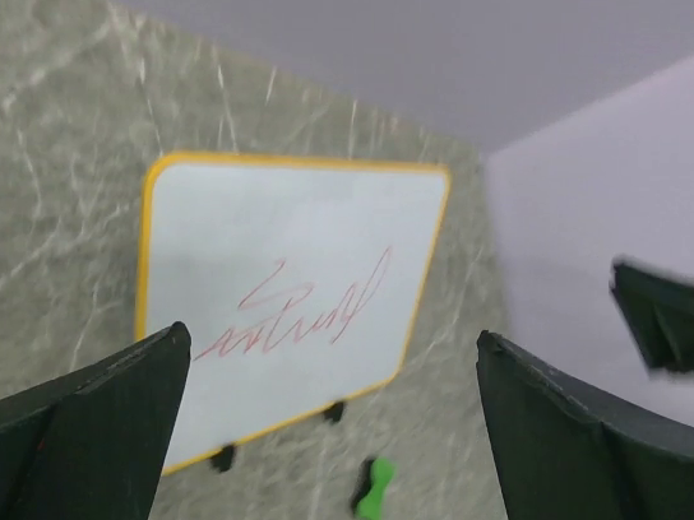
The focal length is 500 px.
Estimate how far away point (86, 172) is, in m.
0.478
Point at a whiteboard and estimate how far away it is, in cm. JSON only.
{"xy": [290, 264], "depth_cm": 44.0}
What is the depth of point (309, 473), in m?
0.562
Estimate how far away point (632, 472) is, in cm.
6.9
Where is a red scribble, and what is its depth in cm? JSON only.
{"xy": [267, 334], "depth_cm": 45.6}
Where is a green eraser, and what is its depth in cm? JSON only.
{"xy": [380, 469], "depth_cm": 61.4}
